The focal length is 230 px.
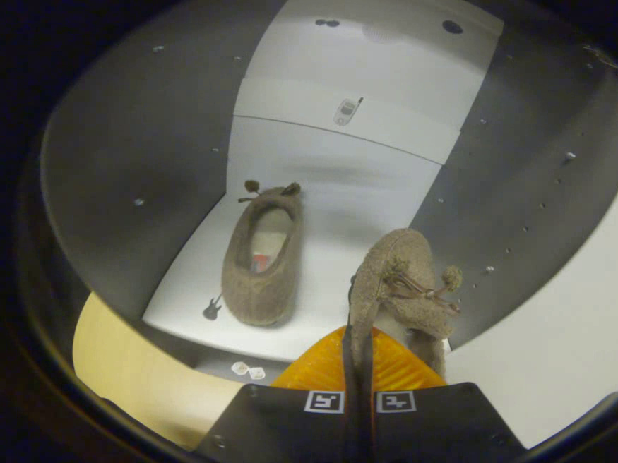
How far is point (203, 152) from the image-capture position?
0.269m

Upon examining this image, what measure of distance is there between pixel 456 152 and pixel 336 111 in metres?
0.196

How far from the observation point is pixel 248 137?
0.334m

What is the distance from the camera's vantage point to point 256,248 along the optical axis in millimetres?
256

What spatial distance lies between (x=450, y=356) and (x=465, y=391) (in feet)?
0.675

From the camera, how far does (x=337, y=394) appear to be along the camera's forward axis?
0.062 metres

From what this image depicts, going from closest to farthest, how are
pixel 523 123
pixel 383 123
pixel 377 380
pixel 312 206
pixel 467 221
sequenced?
pixel 377 380
pixel 523 123
pixel 467 221
pixel 383 123
pixel 312 206

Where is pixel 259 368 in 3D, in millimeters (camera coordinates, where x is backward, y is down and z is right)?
(-315, 254, -98)

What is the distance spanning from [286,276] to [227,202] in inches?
9.09

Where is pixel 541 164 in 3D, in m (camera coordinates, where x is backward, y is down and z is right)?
(-0.119, -0.077, 0.201)

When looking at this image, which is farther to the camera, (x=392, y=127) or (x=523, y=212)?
(x=392, y=127)

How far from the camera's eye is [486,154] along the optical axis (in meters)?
0.208

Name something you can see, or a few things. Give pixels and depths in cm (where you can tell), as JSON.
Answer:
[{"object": "white shelf", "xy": [357, 202], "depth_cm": 39.1}, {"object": "brown felt slipper", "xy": [401, 289]}]

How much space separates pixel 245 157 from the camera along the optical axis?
14.06 inches

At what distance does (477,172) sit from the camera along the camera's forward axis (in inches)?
8.90

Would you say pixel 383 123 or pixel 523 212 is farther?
pixel 383 123

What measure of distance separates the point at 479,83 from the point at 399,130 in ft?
0.567

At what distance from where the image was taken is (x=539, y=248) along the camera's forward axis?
11.6cm
